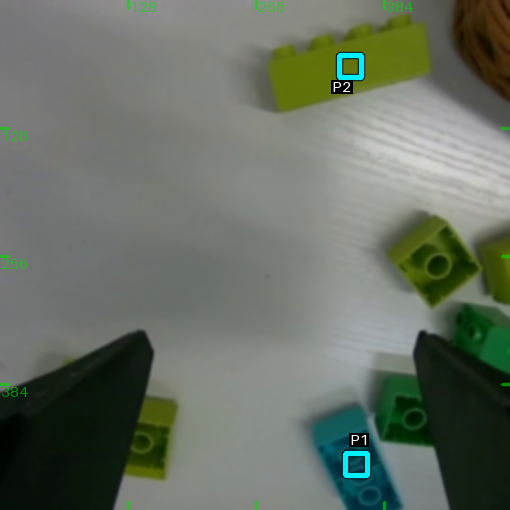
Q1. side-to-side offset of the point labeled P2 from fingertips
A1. right 1.1 inches

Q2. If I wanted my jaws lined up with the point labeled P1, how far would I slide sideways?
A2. right 1.5 inches

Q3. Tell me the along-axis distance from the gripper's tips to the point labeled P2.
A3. ~3.9 inches

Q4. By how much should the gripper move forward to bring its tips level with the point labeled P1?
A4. ~0.3 inches

